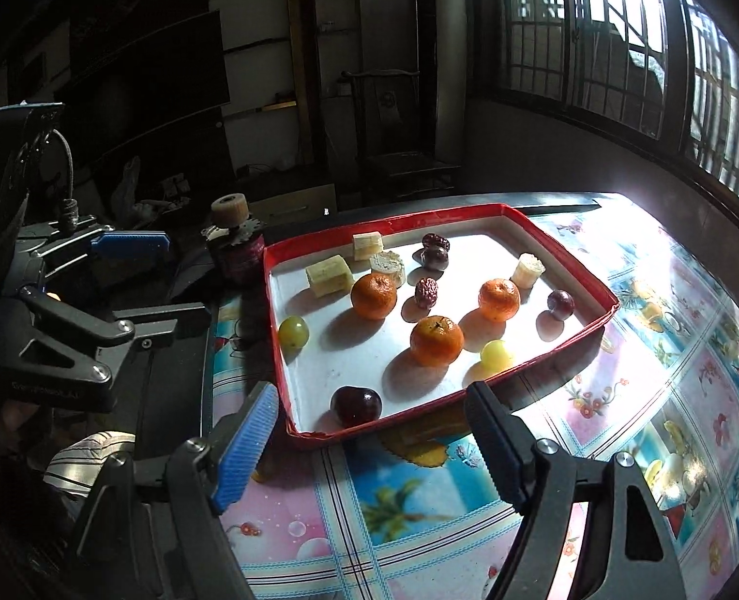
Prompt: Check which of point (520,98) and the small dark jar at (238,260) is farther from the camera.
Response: point (520,98)

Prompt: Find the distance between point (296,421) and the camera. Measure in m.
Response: 0.18

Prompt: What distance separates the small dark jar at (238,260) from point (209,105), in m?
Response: 1.80

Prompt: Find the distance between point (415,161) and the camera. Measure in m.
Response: 1.48

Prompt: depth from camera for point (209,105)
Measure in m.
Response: 1.34

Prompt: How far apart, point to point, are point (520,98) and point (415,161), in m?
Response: 0.83

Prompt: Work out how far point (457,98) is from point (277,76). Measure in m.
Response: 1.15

